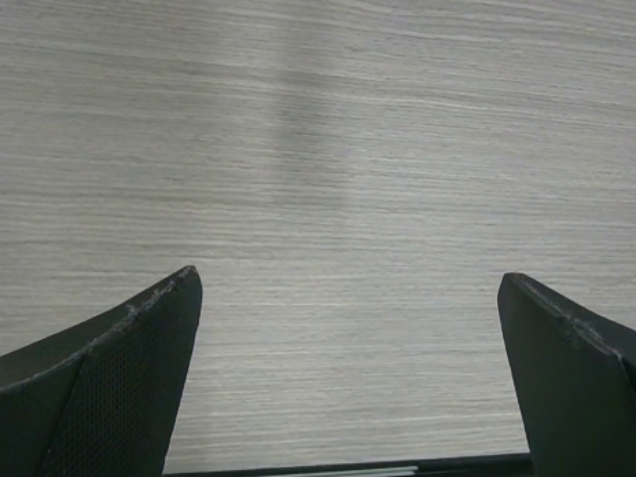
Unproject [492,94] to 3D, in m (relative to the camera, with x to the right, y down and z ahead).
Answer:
(0.101, -0.083, 0.300)

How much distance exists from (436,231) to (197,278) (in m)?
0.194

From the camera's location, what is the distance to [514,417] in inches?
13.84

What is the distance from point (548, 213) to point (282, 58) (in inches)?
7.25

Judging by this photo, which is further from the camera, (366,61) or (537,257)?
(537,257)

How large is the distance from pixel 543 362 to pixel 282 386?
228mm

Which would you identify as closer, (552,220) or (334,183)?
(334,183)

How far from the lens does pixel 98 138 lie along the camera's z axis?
276 millimetres

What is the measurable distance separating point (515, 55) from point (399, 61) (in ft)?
0.230

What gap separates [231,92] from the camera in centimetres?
28.0

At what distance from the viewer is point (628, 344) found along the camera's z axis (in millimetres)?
89

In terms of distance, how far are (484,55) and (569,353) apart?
0.236m

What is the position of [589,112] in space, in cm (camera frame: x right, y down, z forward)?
(16.5, -7.7, 31.1)

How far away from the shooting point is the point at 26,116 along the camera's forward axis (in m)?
0.269

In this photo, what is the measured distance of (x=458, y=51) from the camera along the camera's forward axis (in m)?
0.291

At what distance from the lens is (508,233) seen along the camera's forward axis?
32.1cm

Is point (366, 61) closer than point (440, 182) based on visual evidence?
Yes

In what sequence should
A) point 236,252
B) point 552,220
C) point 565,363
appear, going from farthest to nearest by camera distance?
point 552,220 → point 236,252 → point 565,363

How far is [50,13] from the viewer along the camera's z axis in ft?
0.852

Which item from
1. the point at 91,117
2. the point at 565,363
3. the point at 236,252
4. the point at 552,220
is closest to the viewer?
the point at 565,363

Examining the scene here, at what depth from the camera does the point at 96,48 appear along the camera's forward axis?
0.266 meters

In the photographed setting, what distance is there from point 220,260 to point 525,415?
0.203m

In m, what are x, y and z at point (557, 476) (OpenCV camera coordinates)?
(0.048, 0.048, 0.107)
